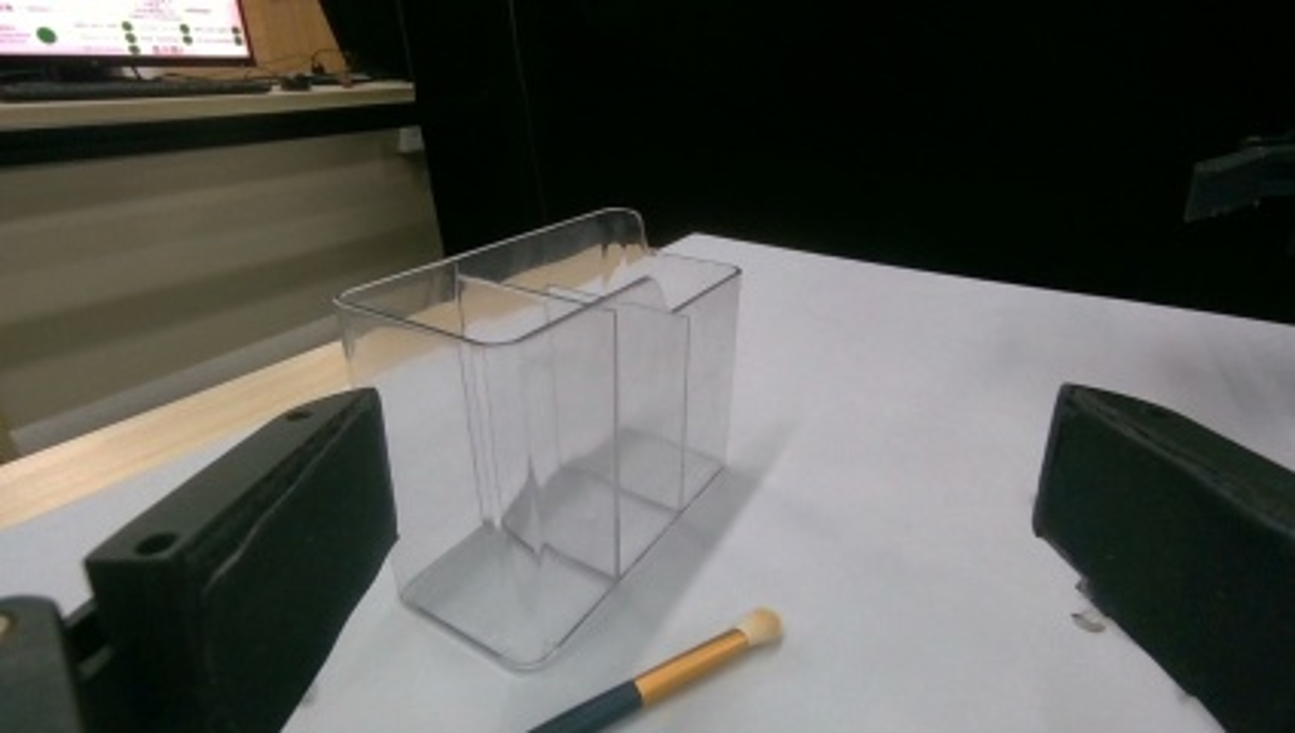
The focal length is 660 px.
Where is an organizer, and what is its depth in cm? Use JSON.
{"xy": [542, 346], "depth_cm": 14.9}
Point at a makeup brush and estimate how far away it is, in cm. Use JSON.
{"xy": [758, 630], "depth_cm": 19.1}
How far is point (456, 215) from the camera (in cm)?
138.2
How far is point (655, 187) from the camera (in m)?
1.366
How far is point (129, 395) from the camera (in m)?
1.257
